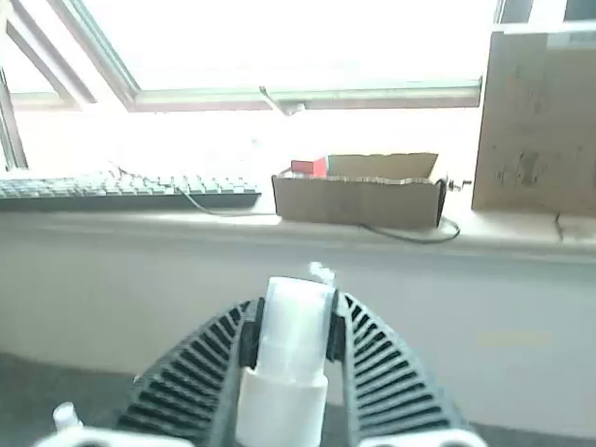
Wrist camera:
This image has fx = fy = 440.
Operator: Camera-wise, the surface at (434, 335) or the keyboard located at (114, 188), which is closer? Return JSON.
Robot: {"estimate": "surface at (434, 335)"}
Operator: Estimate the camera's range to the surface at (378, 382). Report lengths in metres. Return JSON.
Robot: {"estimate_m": 0.095}
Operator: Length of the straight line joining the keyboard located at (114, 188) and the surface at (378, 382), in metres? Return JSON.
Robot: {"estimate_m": 0.638}
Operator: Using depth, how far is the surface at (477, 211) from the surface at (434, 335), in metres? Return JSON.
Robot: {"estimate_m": 0.158}
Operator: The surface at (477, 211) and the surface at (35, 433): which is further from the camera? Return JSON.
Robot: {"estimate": "surface at (35, 433)"}
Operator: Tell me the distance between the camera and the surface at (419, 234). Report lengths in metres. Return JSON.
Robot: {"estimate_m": 0.469}
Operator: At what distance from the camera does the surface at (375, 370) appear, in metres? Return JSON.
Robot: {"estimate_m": 0.099}
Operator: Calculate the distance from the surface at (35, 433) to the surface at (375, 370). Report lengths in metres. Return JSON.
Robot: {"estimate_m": 0.696}
